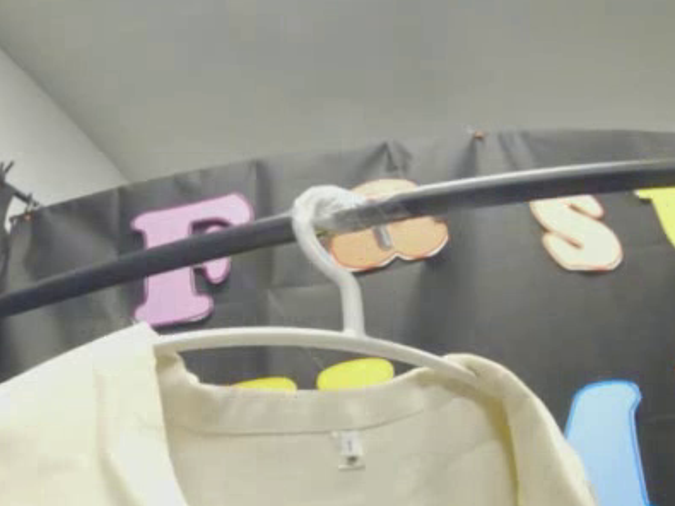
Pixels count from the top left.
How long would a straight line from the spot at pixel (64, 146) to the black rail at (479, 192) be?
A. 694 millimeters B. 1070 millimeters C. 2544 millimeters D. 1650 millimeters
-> C
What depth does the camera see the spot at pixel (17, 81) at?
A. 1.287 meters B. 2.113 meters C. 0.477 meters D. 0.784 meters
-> B
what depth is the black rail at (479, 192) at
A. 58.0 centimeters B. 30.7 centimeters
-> B
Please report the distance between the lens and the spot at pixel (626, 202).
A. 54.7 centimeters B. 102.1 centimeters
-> B
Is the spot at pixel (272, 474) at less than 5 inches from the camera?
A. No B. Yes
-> A
